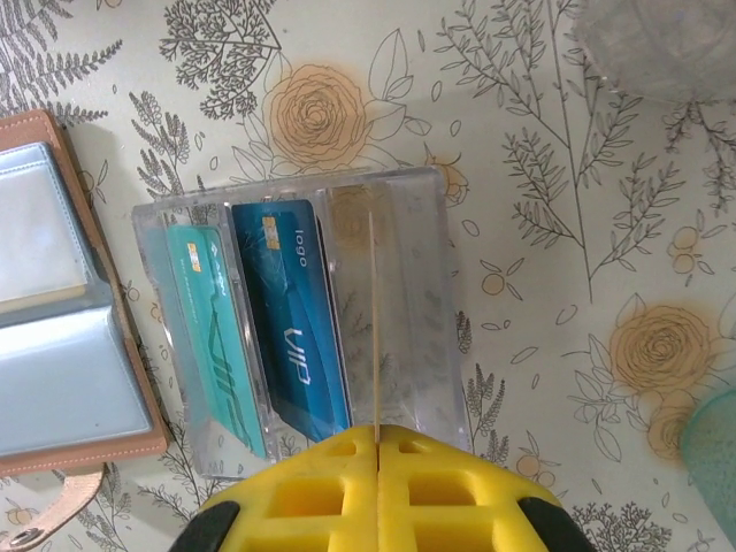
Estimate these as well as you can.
> The surface at (215,98) is how far from the camera? Tell me briefly.
About 178 mm.
> From where this photo was taken, how far away is the surface at (361,94)? Answer in a sentence.
The depth is 174 mm.
> does the camera sit more than 400 mm from the surface at (62,24)
No.
> distance camera the surface at (142,415)
Answer in a sentence.
That's 206 mm.
